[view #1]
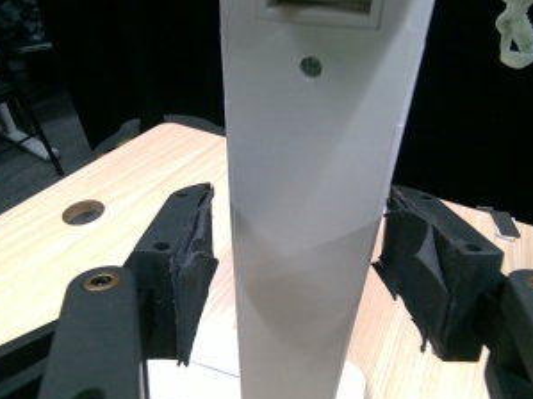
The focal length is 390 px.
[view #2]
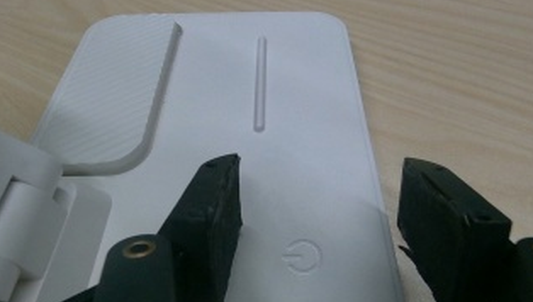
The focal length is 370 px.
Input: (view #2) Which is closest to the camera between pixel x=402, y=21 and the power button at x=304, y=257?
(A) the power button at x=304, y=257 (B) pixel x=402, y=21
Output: (A) the power button at x=304, y=257
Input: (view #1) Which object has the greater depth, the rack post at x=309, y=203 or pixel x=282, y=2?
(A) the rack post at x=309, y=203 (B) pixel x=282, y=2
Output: (A) the rack post at x=309, y=203
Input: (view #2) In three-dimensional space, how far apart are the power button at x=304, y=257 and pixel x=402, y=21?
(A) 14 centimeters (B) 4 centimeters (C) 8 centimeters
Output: (A) 14 centimeters
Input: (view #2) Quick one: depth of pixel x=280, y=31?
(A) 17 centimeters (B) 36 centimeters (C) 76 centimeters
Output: (A) 17 centimeters
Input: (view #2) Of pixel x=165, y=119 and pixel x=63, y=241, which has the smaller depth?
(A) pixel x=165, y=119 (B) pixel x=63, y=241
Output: (B) pixel x=63, y=241
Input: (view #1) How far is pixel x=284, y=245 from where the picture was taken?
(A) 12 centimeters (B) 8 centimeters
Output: (A) 12 centimeters
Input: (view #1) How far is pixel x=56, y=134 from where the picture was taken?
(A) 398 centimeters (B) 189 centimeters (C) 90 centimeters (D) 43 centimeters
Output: (B) 189 centimeters
